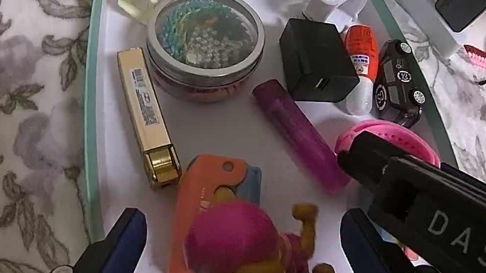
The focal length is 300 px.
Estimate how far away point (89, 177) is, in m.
0.128
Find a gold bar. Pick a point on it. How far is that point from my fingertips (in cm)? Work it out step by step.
Where the fingertips would meet: at (241, 212), depth ≈ 13.1 cm
Gold bar: at (159, 156), depth ≈ 14.6 cm
Ahead = object depth - fingertip depth = 14.6 - 13.1 = 1.5 cm
Right of the fingertips ≈ -4.1 cm
Down from the fingertips ≈ -2.4 cm
Straight-line distance = sqrt(ahead^2 + right^2 + down^2) = sqrt(1.5^2 + (-4.1)^2 + (-2.4)^2) = 5.0 cm
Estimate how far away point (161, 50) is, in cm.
15.2
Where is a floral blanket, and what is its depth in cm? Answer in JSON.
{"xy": [16, 3], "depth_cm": 18.3}
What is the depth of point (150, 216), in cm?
15.2
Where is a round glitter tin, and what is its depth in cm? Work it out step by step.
Pixel: (206, 38)
Edge pixels: (147, 42), (263, 48)
Apparent size = sqrt((263 - 147)^2 + (48 - 42)^2) = 116 px
Physical size ≈ 6.5 cm
Depth = focal length * physical size / apparent size = 300 * 6.5 / 116 = 16.8 cm
